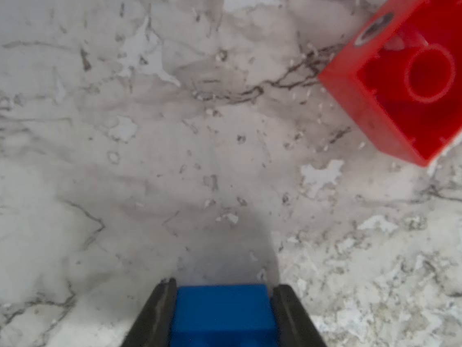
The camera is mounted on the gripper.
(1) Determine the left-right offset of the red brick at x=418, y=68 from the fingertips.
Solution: Maybe 5.3 cm right.
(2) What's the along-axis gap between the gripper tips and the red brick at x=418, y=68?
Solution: Roughly 1.1 cm ahead of the tips.
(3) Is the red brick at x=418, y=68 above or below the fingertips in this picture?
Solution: The red brick at x=418, y=68 appears above the fingertips in the picture.
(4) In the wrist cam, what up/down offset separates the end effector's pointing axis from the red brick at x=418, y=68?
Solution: Looks like 7.1 cm up.
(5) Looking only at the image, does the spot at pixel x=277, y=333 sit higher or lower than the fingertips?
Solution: In the image, the spot at pixel x=277, y=333 appears lower than the fingertips.
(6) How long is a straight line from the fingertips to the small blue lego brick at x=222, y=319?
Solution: About 1.4 cm from the small blue lego brick at x=222, y=319.
